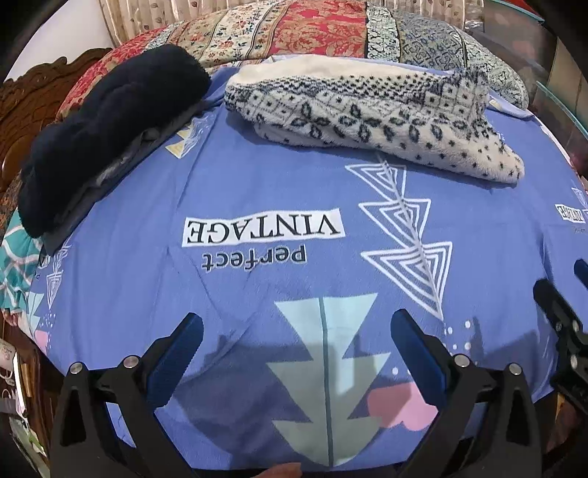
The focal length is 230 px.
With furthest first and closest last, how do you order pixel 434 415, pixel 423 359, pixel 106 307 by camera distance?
pixel 106 307 > pixel 434 415 > pixel 423 359

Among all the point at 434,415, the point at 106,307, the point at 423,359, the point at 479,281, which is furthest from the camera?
the point at 106,307

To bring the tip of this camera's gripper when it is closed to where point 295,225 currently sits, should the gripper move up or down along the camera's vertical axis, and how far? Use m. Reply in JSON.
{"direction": "up", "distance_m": 0.060}

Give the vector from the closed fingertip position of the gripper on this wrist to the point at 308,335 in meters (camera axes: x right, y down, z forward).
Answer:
(0.011, 0.033, 0.042)

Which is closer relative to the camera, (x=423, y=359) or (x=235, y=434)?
(x=423, y=359)

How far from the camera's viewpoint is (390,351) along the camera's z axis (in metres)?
0.156

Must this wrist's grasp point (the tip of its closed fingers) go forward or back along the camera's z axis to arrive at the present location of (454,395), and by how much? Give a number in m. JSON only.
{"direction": "back", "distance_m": 0.086}

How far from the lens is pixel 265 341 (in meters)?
0.171

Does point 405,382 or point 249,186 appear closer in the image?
point 405,382

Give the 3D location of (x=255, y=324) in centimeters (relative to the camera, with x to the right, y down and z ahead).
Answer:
(-3.3, 6.2, 17.9)

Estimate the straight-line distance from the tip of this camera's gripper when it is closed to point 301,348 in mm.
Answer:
57

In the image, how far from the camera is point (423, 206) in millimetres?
219

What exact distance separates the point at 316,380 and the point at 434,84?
373mm

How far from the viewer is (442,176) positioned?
23.7 cm

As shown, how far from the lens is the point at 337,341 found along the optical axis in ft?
0.551

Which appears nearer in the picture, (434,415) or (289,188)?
(434,415)

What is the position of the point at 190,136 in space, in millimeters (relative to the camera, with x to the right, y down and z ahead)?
(-189, -206, 340)

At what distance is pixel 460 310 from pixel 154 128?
529mm

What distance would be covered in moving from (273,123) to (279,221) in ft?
0.443

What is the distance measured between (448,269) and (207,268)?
23.3 centimetres

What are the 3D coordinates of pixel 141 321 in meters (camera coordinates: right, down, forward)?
(-0.153, 0.071, 0.180)

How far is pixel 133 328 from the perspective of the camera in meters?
0.177

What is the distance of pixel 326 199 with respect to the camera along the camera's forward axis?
0.777ft

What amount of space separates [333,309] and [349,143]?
200 millimetres

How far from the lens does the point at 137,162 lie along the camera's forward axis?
33.3cm

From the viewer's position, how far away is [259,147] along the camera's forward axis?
290 millimetres

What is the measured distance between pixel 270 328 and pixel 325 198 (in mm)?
145
